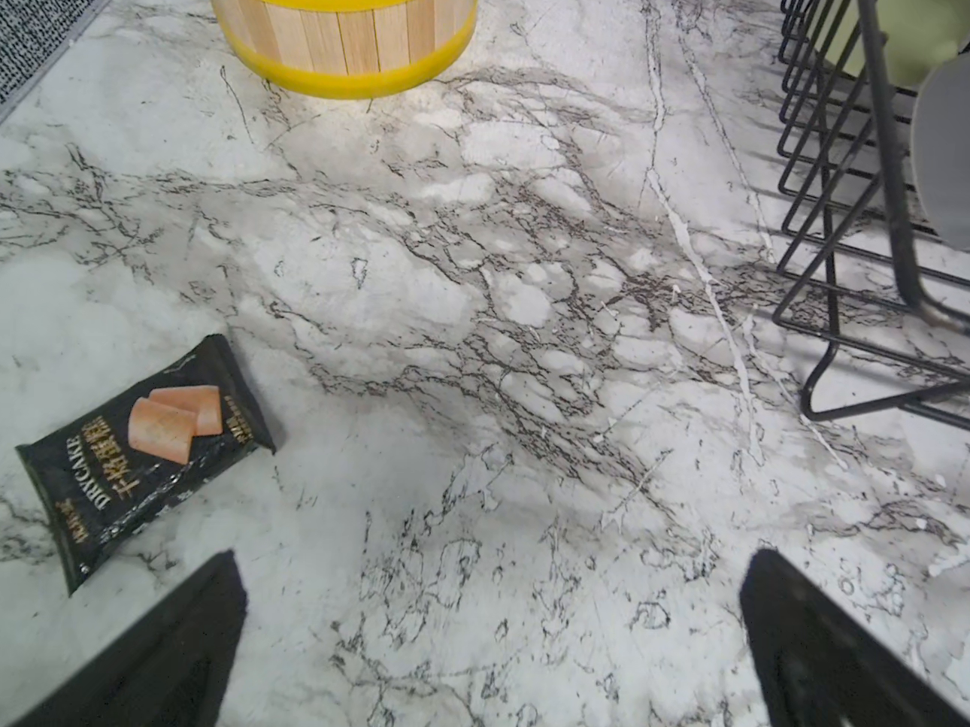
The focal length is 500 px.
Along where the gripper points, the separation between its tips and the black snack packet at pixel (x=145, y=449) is 7.4cm.
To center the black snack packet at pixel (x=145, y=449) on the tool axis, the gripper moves 12.1cm to the left and 4.0cm down.
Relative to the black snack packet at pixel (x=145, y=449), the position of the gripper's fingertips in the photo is lower.
